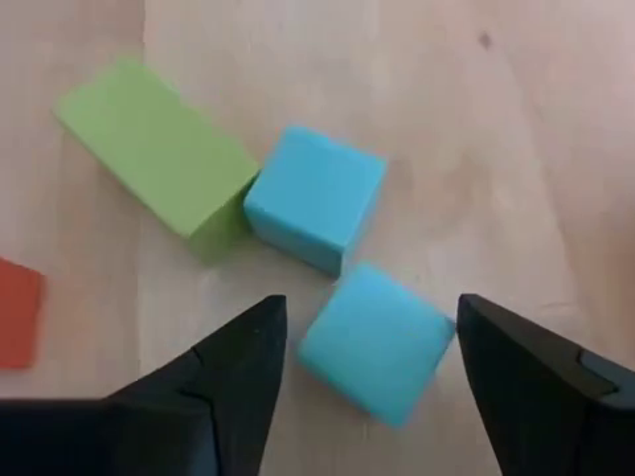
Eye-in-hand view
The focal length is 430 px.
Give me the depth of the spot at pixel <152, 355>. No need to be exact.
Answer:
That's 130 millimetres.
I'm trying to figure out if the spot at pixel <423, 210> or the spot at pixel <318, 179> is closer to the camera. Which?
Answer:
It looks like the spot at pixel <318, 179> is nearer.
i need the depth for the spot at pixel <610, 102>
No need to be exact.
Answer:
It's 155 millimetres away.
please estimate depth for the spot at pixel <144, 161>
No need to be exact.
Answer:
I'd say 116 millimetres.
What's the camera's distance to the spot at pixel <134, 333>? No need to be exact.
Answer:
I'd estimate 132 millimetres.
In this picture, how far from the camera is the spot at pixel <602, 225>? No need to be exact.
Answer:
Roughly 140 millimetres from the viewpoint.
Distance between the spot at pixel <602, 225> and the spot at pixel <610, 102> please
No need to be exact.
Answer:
It comes to 50 millimetres.
